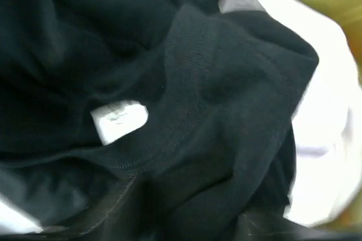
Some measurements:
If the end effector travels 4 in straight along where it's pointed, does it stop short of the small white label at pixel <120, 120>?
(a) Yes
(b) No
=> b
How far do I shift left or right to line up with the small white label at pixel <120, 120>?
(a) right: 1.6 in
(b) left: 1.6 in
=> b
